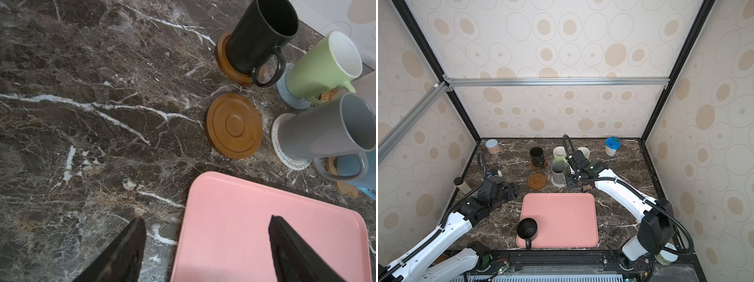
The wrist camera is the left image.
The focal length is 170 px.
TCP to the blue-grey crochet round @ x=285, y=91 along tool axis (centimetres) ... 29.4
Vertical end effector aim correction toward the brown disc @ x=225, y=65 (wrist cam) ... up
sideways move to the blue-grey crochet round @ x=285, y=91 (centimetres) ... 16.7 right
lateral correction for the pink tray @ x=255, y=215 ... right
